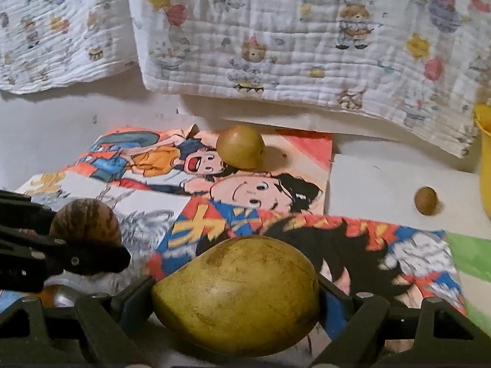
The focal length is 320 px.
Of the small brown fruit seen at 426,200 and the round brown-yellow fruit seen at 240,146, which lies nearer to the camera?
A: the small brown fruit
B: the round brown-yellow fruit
A
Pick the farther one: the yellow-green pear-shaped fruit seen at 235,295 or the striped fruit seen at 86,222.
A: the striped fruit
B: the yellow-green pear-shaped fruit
A
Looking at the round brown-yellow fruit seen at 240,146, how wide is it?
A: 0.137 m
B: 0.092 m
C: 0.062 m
C
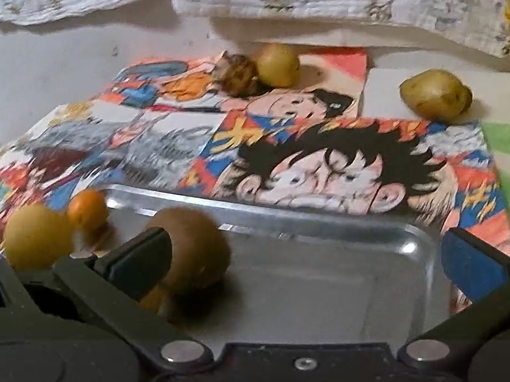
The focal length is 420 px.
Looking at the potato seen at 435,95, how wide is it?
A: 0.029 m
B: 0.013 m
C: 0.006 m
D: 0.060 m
D
